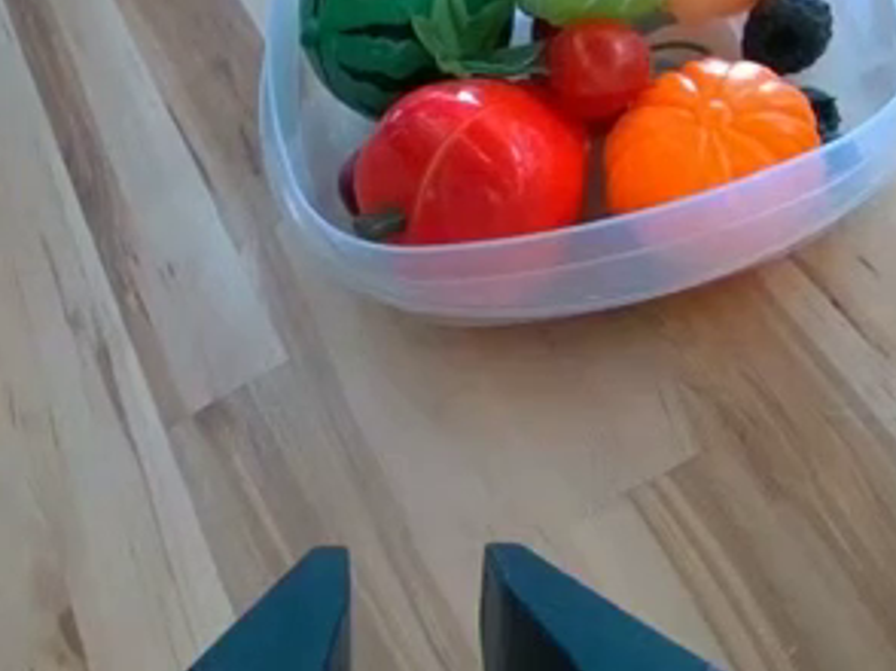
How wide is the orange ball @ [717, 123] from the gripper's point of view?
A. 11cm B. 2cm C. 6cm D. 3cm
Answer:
D
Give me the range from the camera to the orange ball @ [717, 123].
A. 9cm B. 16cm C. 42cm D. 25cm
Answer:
D
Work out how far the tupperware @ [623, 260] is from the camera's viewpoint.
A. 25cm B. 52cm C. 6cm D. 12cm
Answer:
A
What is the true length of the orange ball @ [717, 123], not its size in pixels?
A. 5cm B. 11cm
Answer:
A
